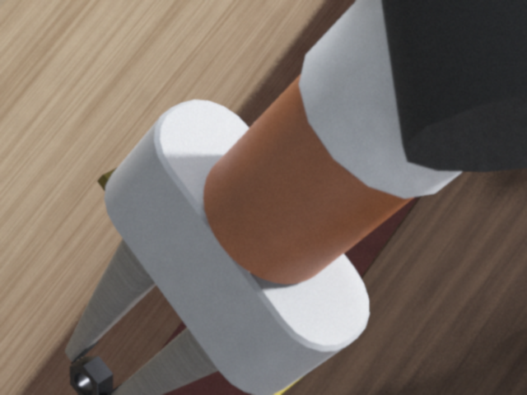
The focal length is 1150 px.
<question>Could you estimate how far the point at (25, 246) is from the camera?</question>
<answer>The point at (25, 246) has a depth from the camera of 81.6cm.</answer>
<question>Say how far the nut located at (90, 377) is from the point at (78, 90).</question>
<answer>The Euclidean distance from the nut located at (90, 377) to the point at (78, 90) measures 22.7cm.</answer>
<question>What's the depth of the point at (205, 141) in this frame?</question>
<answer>The distance between the camera and the point at (205, 141) comes out to 43.6cm.</answer>
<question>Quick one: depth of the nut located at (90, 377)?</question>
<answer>The nut located at (90, 377) sits 53.9cm from the camera.</answer>
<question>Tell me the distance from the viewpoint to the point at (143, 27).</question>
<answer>The image puts the point at (143, 27) at a depth of 74.1cm.</answer>
